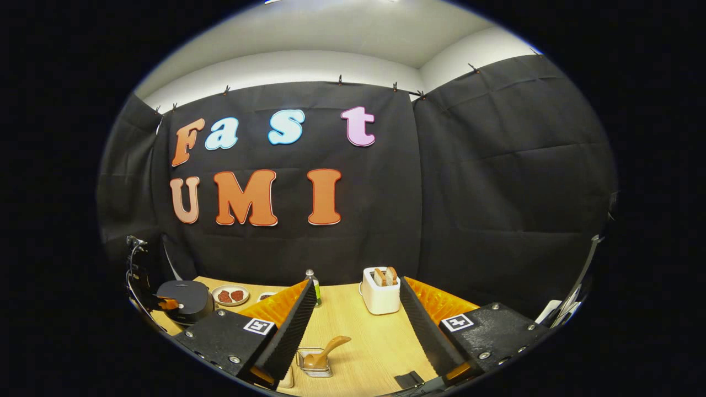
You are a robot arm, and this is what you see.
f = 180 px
Query: Am I right that the spot at pixel column 426, row 155 is closer to the camera than the toaster, or not? Write 1 for yes and 0 for no.
Result: 0
Query: Compute the depth of the spot at pixel column 241, row 96 in camera coordinates. Round it.
Result: Its depth is about 70 centimeters.
Query: how far is the spot at pixel column 394, row 172 from the spot at pixel column 468, row 109 in real life
Round it.
Result: About 58 centimeters.
